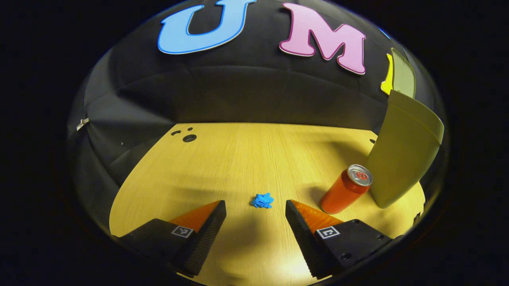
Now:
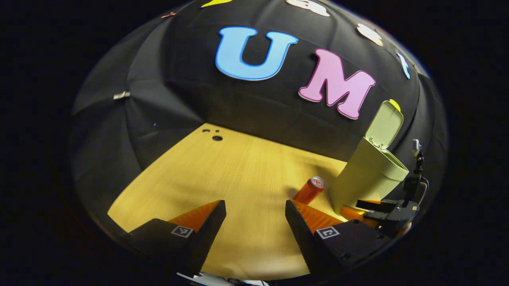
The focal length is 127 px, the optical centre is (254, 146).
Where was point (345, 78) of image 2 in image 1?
[332, 29]
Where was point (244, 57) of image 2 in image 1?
[192, 30]
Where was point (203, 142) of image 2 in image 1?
[172, 147]
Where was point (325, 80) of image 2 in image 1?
[310, 31]
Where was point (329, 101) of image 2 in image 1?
[326, 54]
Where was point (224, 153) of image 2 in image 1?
[200, 154]
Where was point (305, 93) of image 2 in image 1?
[290, 47]
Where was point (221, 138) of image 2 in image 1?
[195, 136]
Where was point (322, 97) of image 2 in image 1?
[314, 49]
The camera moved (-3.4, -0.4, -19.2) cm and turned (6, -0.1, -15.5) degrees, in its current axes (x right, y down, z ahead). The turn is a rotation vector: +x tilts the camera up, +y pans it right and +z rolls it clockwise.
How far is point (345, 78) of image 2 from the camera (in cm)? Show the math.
In image 1: (332, 29)
Lens distortion: too large to triangulate
Estimated depth ≈ 39.6 cm
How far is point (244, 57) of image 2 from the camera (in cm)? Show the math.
In image 1: (192, 30)
Lens distortion: too large to triangulate
Estimated depth ≈ 41.5 cm
